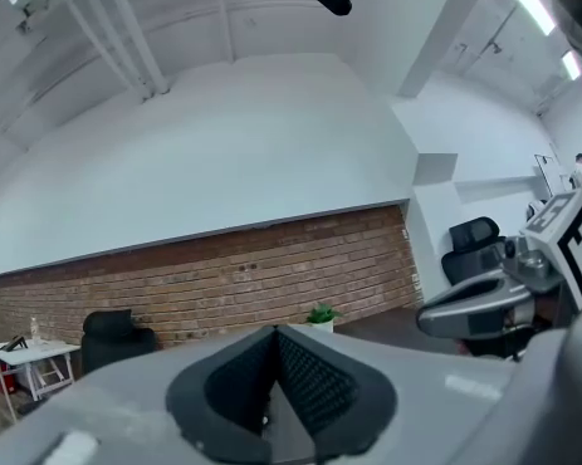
(1) Say which is nearer to the lens: the surface at 336,93 or the surface at 269,160.
Options: the surface at 269,160 | the surface at 336,93
Solution: the surface at 269,160
(2) Say which is nearer to the lens: the surface at 219,93 or the surface at 421,171.
Options: the surface at 219,93 | the surface at 421,171
Solution: the surface at 421,171
(3) Give the depth of the surface at 184,192 relative to the camera.
Options: 222 cm | 149 cm | 100 cm | 67 cm
Solution: 100 cm
(4) In this picture, how far from the camera is the surface at 210,180?
Options: 193 cm | 361 cm | 676 cm | 103 cm
Solution: 103 cm
(5) What's the range from the camera to the surface at 436,195?
Options: 110 cm | 73 cm
Solution: 110 cm
